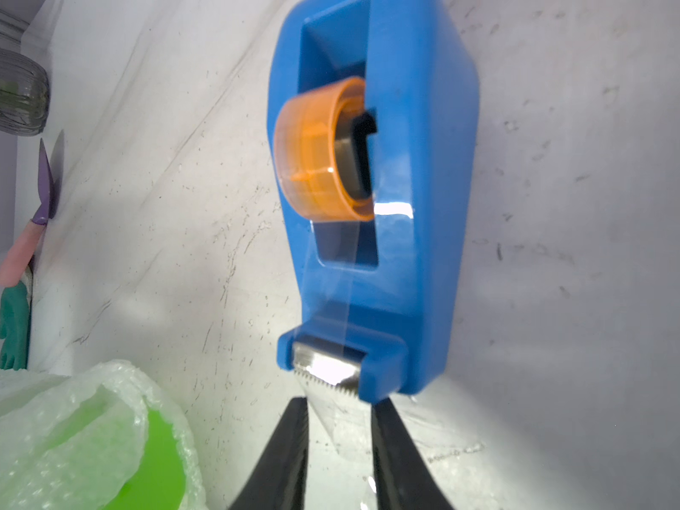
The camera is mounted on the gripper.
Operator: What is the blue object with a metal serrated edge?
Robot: A tape dispenser
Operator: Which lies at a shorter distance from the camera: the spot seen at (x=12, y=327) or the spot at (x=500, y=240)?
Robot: The spot at (x=500, y=240).
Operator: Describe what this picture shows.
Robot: A blue tape dispenser holding an orange-looking roll of tape sits on a pale, scuffed surface above two dark gripper fingers, with a bright green container lined with a whitish plastic bag at the lower left.
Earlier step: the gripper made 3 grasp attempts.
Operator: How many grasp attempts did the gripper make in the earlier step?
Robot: The gripper made 3 grasp attempts.
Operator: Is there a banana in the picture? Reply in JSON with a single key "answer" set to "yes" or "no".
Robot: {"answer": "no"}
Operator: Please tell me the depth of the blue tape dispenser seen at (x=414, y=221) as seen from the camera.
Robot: 77 millimetres.
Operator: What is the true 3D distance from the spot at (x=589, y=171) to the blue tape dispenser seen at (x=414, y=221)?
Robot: 57 millimetres.
